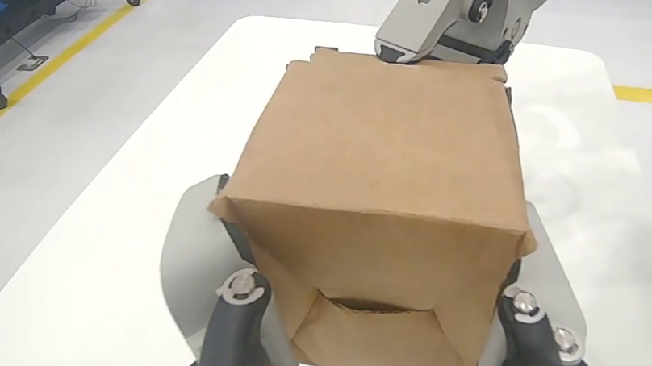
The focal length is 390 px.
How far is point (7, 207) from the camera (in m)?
1.19
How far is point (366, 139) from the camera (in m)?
0.11
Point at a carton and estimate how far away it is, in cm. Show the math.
Position in the image: (383, 164)
Edges: (216, 196), (532, 231)
Size in pixels = √((532 − 216)² + (231 − 196)²) = 318 px
True size ≈ 8.0 cm
Distance from the camera = focal length × true size / size in pixels = 390 × 8.0 / 318 = 9.8 cm
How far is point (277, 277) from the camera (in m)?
0.12
